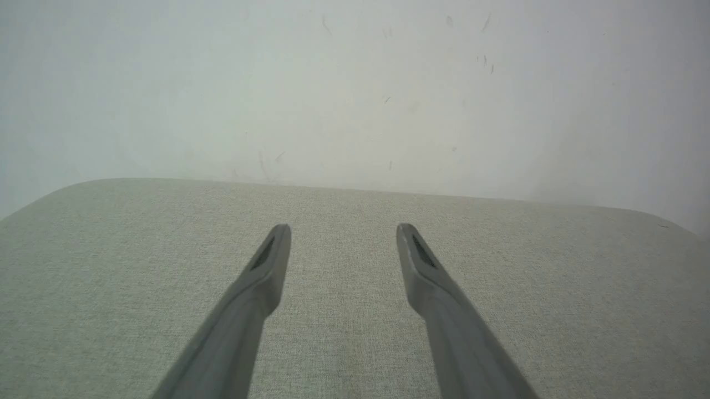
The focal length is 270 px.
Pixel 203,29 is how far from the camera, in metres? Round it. about 0.43m
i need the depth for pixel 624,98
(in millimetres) about 520mm
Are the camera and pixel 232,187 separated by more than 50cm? no
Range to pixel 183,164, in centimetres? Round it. about 56cm
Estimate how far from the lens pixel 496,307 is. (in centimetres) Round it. about 23cm
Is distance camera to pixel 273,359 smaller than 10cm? no
